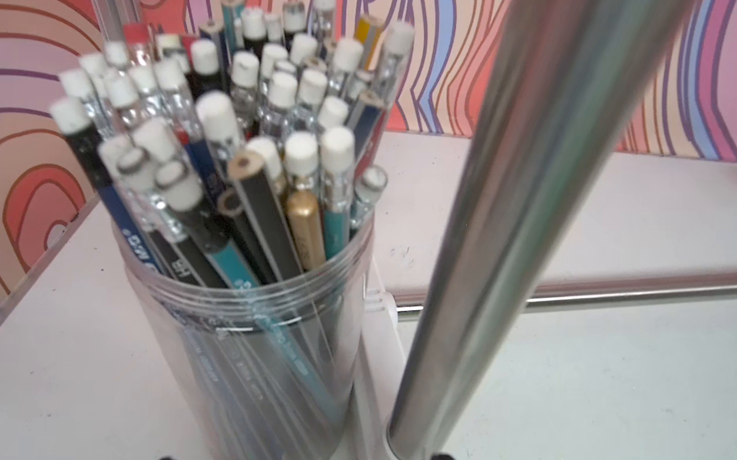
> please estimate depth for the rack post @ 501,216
~3.2 inches
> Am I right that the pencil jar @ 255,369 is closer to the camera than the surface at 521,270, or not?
no
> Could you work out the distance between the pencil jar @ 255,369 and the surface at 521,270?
~3.3 inches
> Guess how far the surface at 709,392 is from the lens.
~10.5 inches
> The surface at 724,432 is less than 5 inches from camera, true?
no
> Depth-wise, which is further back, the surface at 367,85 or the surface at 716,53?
the surface at 716,53
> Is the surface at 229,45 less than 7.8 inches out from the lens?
yes
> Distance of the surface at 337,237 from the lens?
~4.1 inches
